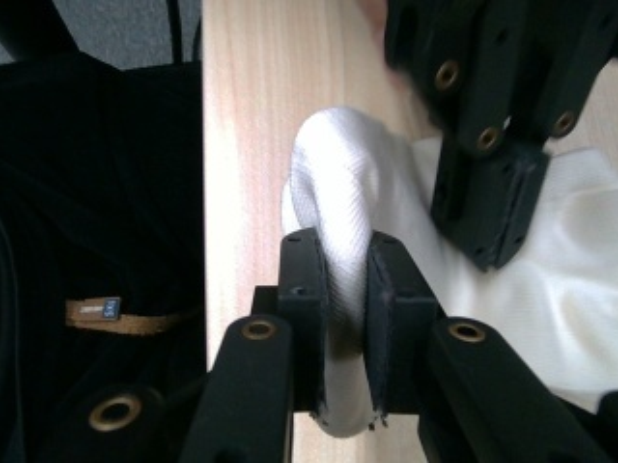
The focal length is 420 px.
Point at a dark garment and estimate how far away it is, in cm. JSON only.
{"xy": [45, 184], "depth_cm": 25.2}
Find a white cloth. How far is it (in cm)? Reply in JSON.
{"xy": [588, 303], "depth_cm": 10.1}
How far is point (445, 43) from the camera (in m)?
0.083
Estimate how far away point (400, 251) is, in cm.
8.9
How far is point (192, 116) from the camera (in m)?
0.294
